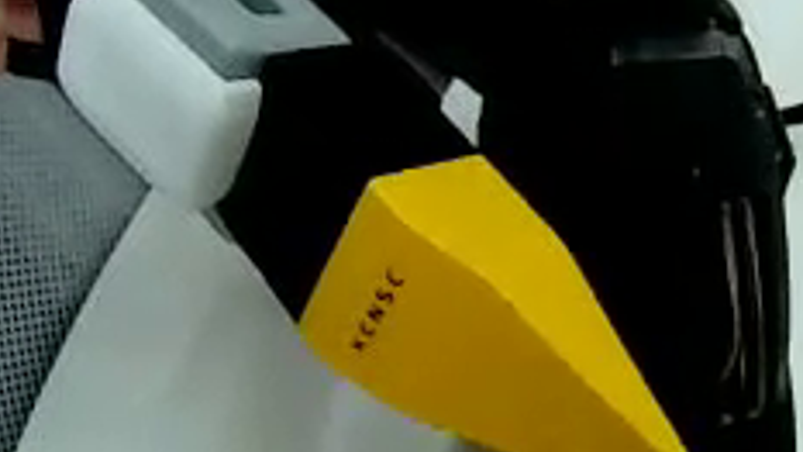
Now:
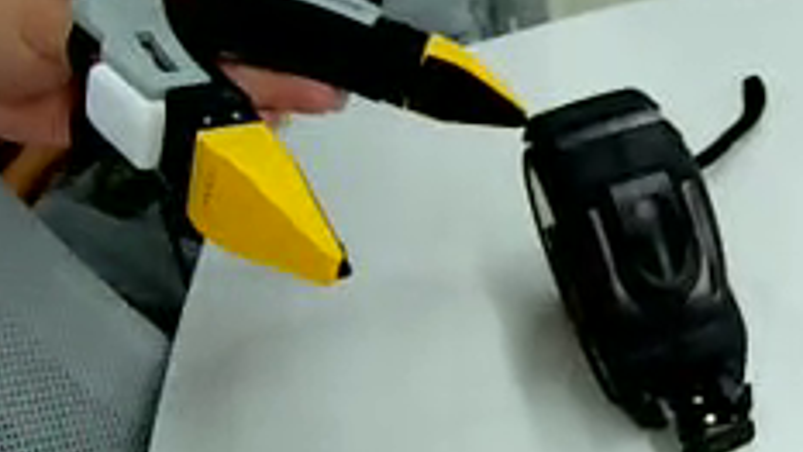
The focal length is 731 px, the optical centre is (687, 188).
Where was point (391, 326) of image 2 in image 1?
hidden
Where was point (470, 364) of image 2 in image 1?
hidden
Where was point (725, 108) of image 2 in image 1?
out of view
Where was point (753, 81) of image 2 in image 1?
out of view
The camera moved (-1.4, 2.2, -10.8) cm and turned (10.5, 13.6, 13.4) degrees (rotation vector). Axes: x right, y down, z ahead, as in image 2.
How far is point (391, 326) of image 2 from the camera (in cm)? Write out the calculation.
Match in image 1: hidden, so can't triangulate
Depth ≈ 27.9 cm
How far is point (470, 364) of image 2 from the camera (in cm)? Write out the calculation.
Match in image 1: hidden, so can't triangulate
Depth ≈ 25.6 cm
